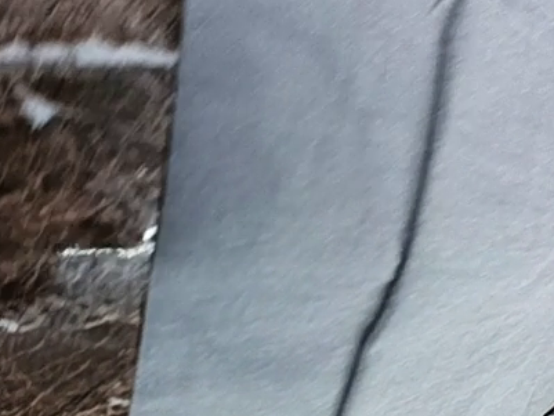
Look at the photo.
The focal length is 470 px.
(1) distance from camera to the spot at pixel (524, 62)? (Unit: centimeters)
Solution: Around 17.8 centimeters.
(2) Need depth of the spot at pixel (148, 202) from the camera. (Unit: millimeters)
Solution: Around 124 millimeters.
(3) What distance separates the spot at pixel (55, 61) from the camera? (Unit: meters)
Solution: Around 0.099 meters.
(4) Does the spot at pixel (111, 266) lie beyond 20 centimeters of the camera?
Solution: No.
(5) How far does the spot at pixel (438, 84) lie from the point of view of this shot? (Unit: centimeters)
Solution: Around 15.7 centimeters.
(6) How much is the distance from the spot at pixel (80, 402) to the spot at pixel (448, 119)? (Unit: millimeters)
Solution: Around 160 millimeters.
